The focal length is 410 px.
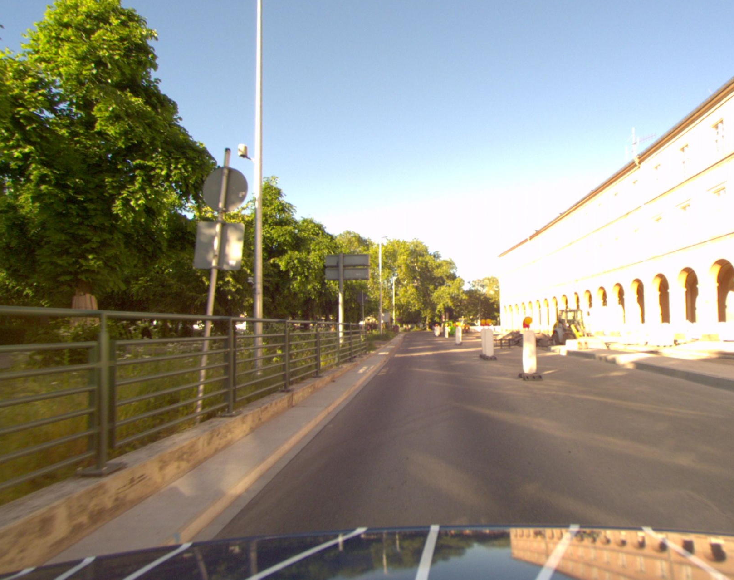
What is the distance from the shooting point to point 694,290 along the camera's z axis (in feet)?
87.0

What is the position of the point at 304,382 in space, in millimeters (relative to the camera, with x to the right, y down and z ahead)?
(-1152, 1843, 8382)

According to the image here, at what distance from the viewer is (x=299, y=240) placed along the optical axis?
27188 millimetres

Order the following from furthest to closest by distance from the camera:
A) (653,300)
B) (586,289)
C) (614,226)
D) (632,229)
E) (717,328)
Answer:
(586,289) → (614,226) → (632,229) → (653,300) → (717,328)

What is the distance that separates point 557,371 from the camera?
11423 millimetres

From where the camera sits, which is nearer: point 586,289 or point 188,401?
point 188,401

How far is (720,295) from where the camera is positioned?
23.9m

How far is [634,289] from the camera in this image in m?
30.0

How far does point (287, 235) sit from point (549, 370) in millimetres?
18201

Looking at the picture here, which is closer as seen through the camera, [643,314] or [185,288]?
[185,288]

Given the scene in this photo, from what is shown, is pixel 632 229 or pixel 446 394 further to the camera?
pixel 632 229

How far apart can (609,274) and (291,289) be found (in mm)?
26950

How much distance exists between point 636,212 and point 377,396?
30287mm

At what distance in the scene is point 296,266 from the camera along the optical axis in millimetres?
25799

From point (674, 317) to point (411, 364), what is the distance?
67.7 feet

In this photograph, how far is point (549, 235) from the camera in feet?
163

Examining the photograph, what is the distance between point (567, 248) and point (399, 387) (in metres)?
40.8

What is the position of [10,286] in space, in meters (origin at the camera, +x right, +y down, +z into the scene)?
(-20.85, -0.01, 28.86)

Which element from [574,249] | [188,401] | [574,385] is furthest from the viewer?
[574,249]

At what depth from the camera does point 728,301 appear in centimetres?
2314

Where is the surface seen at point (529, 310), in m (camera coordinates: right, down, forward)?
(24.08, 2.97, 57.46)

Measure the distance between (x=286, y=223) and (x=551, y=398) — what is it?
883 inches

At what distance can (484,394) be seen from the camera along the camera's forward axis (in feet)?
27.8
